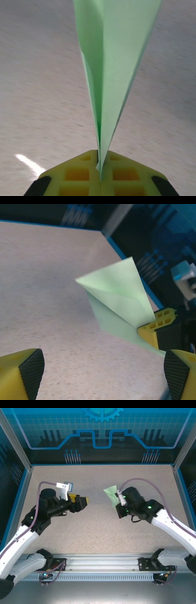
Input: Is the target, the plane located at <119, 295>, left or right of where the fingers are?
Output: right
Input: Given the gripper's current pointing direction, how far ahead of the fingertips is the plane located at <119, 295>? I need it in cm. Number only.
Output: 15.6
